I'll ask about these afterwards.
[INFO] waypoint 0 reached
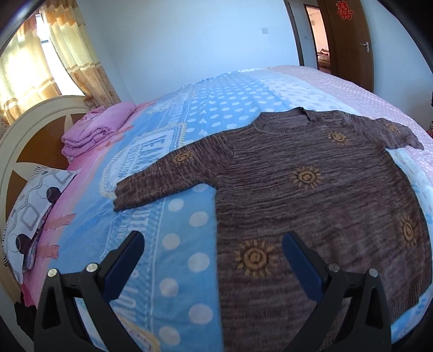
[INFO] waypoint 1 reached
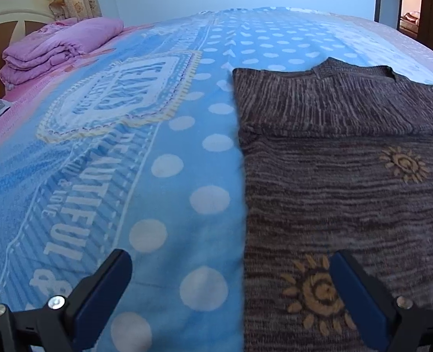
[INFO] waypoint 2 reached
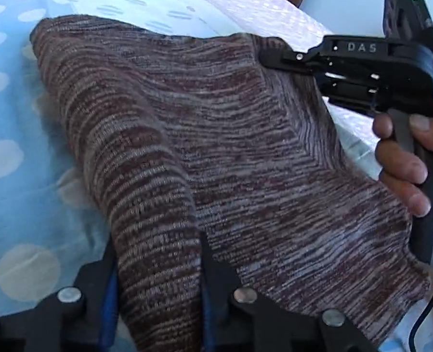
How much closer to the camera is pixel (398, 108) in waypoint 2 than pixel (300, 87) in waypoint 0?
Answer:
387 mm
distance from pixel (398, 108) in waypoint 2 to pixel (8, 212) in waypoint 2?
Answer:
around 240 mm
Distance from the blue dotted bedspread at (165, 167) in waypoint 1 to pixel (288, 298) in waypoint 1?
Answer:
around 152 mm
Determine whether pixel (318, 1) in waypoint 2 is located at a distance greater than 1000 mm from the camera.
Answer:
yep
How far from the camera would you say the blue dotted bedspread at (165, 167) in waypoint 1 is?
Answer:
around 217 mm
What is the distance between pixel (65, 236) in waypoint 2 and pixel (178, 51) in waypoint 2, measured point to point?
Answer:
around 162 mm
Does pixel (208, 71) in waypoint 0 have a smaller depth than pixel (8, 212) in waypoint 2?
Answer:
nope
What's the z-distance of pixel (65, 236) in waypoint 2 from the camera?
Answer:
around 127 mm
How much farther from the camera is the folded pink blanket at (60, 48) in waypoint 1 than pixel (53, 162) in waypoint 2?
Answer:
520 mm
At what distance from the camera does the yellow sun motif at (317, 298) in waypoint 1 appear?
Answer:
around 118 mm
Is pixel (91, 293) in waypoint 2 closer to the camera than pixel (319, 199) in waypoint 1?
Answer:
yep
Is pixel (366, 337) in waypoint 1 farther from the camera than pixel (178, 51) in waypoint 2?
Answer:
nope
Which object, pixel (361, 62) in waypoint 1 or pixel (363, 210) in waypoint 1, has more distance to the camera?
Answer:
pixel (361, 62) in waypoint 1
